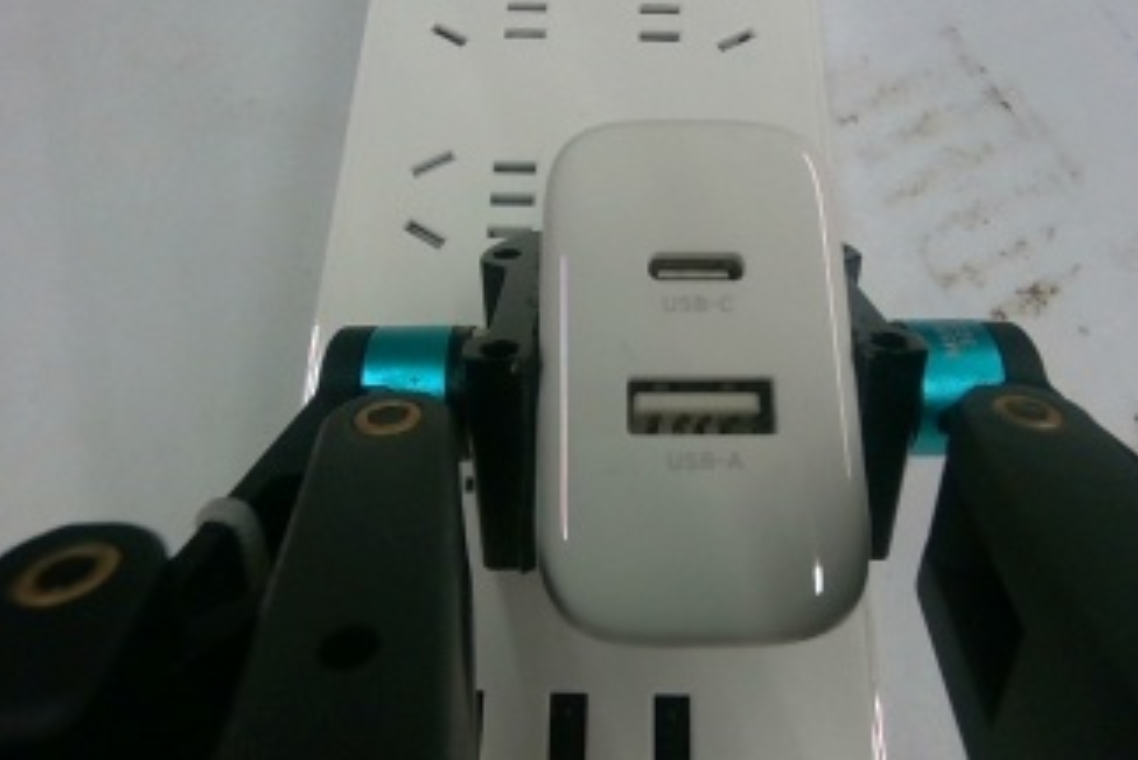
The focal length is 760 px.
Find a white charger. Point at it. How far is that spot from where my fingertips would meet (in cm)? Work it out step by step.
Where the fingertips would meet: at (661, 383), depth ~ 11.2 cm
White charger: at (709, 383), depth ~ 8.1 cm
Forward = object depth - fingertip depth = 8.1 - 11.2 = -3.1 cm
Right of the fingertips ~ 0.3 cm
Down from the fingertips ~ -0.2 cm
Distance = sqrt(forward**2 + right**2 + down**2) = sqrt((-3.1)**2 + 0.3**2 + (-0.2)**2) = 3.1 cm
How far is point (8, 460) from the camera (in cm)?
14.3
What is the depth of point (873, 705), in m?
0.102
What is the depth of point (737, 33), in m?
0.141
